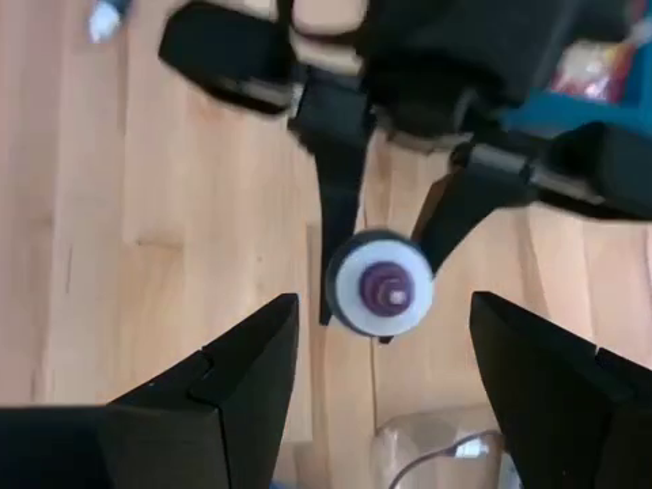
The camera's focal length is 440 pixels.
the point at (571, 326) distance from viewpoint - 0.33 m
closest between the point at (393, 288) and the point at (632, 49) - the point at (393, 288)
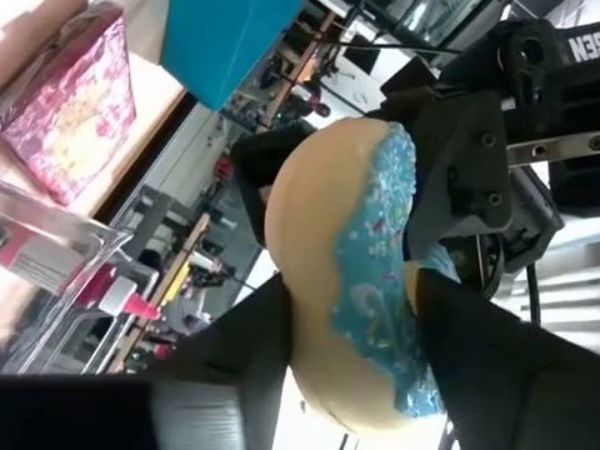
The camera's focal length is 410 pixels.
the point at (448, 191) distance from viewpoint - 0.16 m
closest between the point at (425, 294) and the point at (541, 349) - the point at (541, 349)
